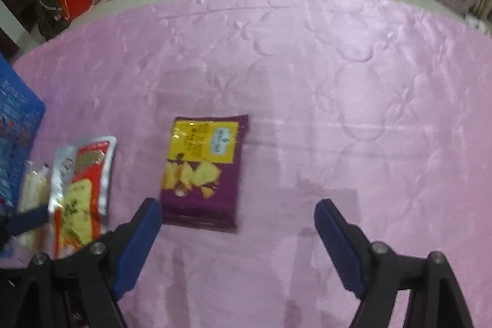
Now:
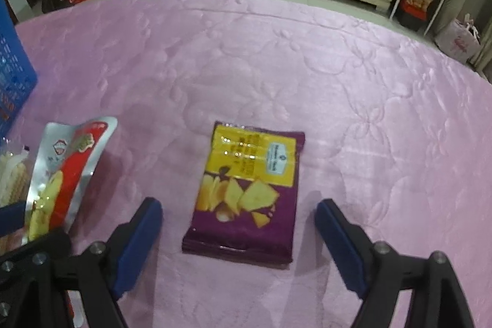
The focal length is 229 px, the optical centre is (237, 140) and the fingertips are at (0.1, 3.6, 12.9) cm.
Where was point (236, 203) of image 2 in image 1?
[188, 181]
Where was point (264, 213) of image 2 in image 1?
[209, 187]
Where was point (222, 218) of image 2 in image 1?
[179, 193]
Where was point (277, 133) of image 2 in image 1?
[223, 119]
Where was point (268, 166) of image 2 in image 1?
[212, 149]
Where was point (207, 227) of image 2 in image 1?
[169, 201]
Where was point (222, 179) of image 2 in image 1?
[178, 163]
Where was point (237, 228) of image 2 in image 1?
[190, 200]
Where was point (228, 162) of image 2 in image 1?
[182, 149]
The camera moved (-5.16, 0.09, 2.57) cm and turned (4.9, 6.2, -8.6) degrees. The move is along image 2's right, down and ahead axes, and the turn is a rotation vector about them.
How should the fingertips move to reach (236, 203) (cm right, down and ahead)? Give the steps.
Same point in image 1: (188, 181)
Lens distortion: small
With the camera's turn undone = (188, 181) rotated by (-4.9, -6.2, 8.6) degrees = (153, 193)
Disparity in x = 153 - 236 = -83 px
Pixels from centre = 153 - 237 = -84 px
Depth = (focal length * move right - pixels from centre * move ahead) / disparity = (229 * (-5.16) - (-84) * 2.57) / (-83) = (-1181.64 - (-215.88)) / (-83) = -965.76 / (-83) = 11.6 cm
Right of the camera = (x - centre x) * depth / focal length = (236 - 237) * 11.6 / 229 = -0.1 cm
Down from the camera = (y - centre y) * depth / focal length = (203 - 140) * 11.6 / 229 = 3.2 cm
Offset = (right, down, depth) - fingertips = (-0.1, 3.2, 11.6) - (0.1, 3.6, 12.9) = (-0.2, -0.4, -1.3) cm
Is that point where the fingertips would close? yes
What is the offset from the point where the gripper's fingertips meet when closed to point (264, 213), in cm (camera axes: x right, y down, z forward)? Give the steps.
Same point in image 1: (209, 187)
Lens distortion: small
With the camera's turn undone = (209, 187) rotated by (-4.9, -6.2, 8.6) degrees = (174, 202)
Disparity in x = 174 - 264 = -90 px
Pixels from centre = 174 - 237 = -63 px
Depth = (focal length * move right - pixels from centre * move ahead) / disparity = (229 * (-5.16) - (-63) * 2.57) / (-90) = (-1181.64 - (-161.91)) / (-90) = -1019.73 / (-90) = 11.3 cm
Right of the camera ~ 1.3 cm
Down from the camera ~ 3.8 cm
Offset = (right, down, depth) - fingertips = (1.3, 3.8, 11.3) - (0.1, 3.6, 12.9) = (1.2, 0.2, -1.6) cm
Is that point where the fingertips would close? yes
